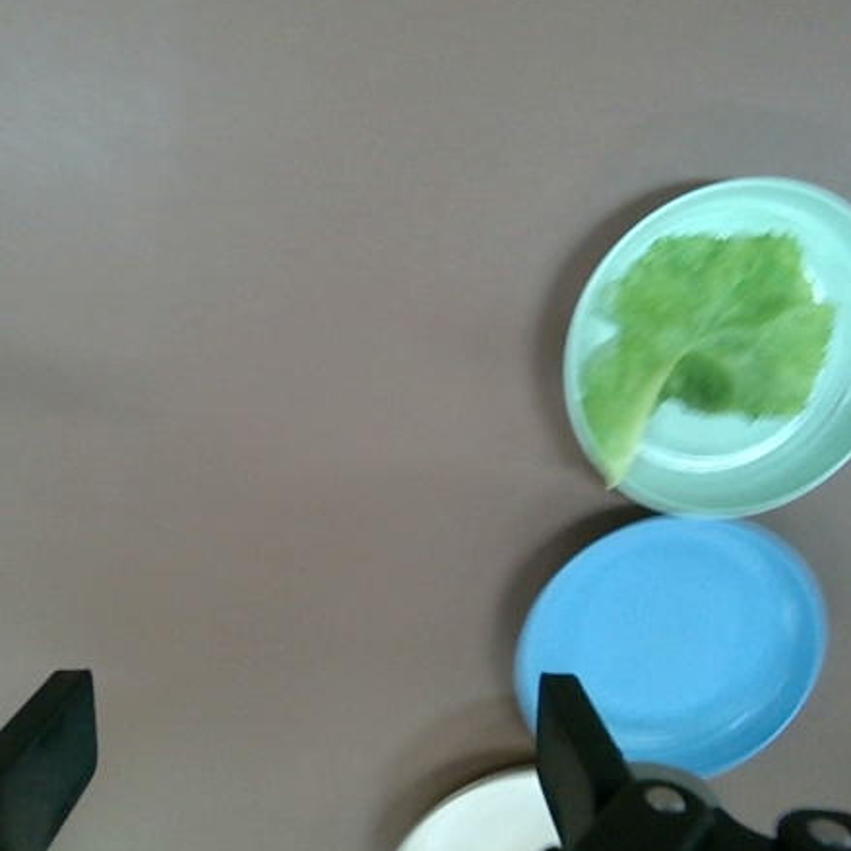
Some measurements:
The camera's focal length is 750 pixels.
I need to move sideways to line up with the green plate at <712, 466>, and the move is 22.7 cm to the right.
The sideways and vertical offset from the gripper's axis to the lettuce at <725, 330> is 22.1 cm to the right and 9.7 cm up.
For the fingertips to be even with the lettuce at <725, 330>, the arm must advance 28.0 cm.
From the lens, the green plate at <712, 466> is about 46.5 cm away.
